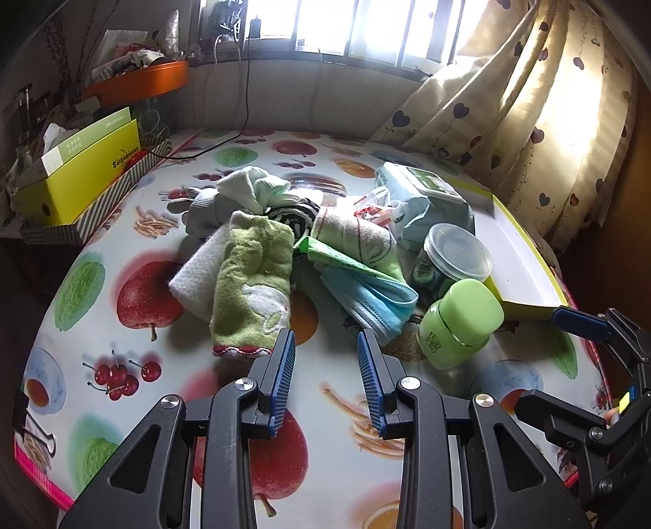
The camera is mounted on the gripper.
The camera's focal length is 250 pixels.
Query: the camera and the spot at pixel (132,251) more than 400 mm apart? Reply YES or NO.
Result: NO
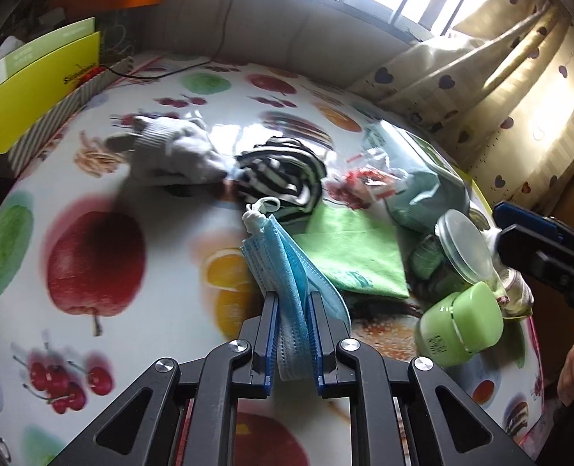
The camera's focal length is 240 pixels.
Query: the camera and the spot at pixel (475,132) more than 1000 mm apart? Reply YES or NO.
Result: NO
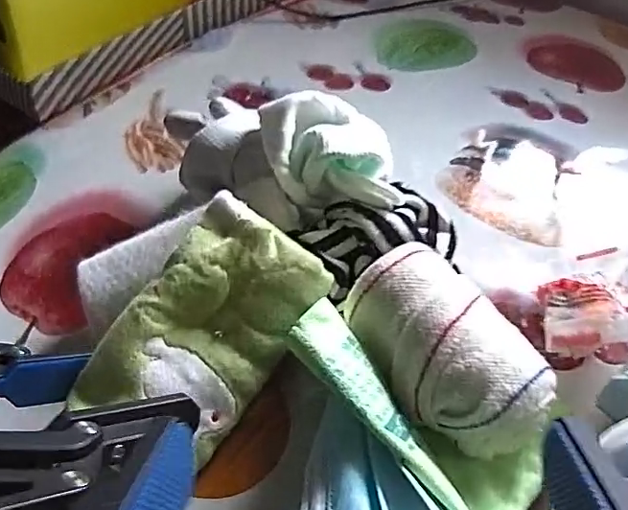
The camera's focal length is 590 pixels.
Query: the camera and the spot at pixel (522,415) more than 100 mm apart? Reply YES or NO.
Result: YES
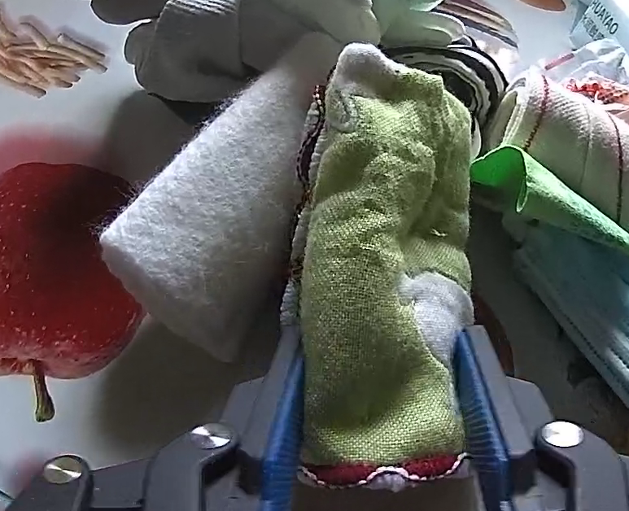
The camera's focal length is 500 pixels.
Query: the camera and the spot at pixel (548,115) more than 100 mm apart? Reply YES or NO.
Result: YES
